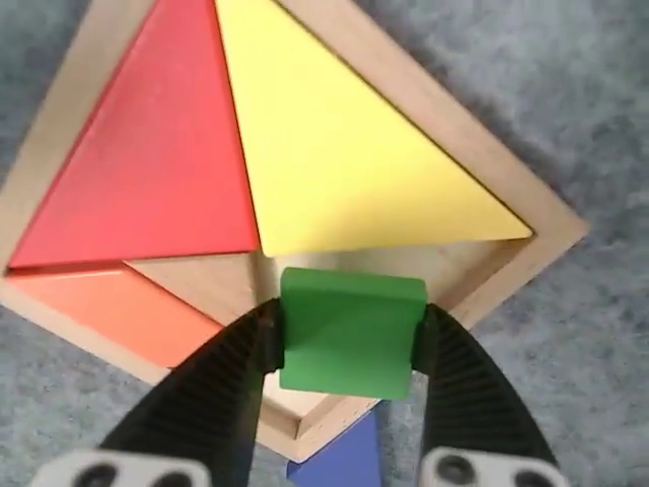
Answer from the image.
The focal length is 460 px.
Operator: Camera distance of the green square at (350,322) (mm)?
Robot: 118 mm from the camera.
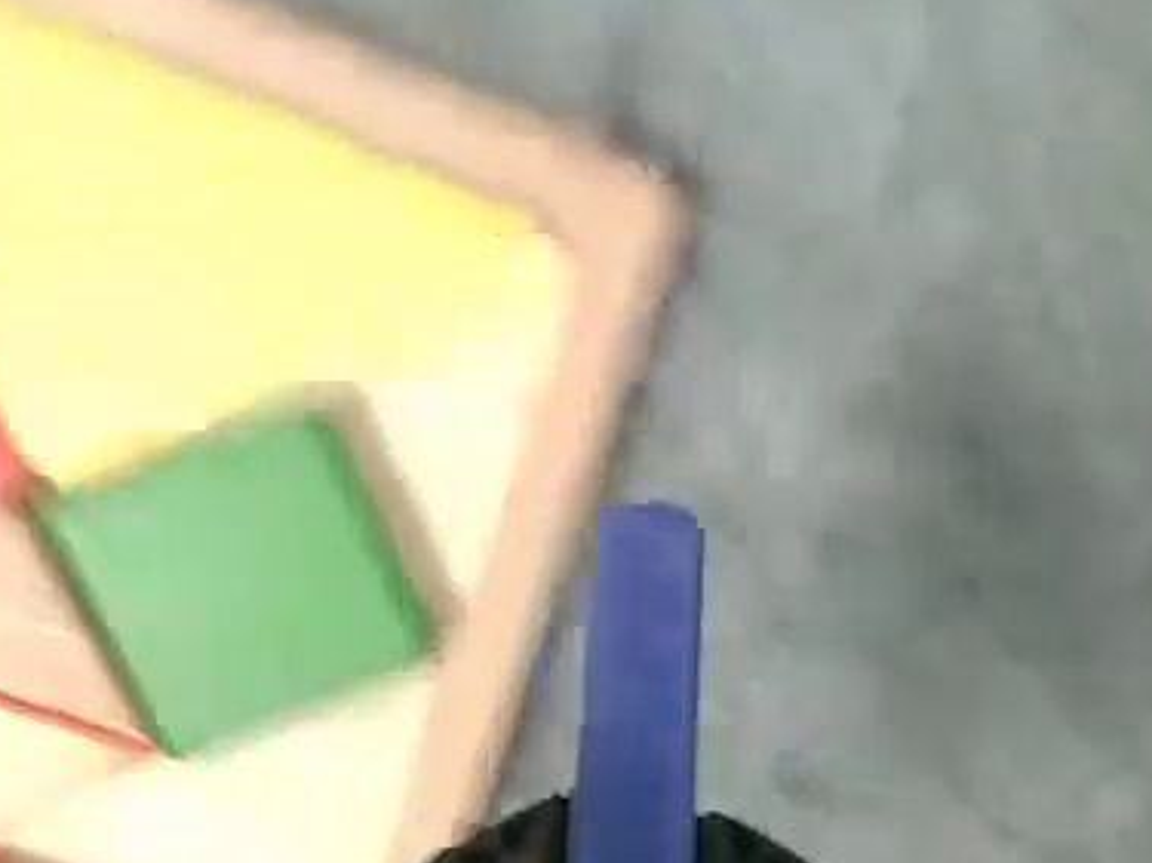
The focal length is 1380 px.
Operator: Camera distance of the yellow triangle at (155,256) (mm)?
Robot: 166 mm from the camera.
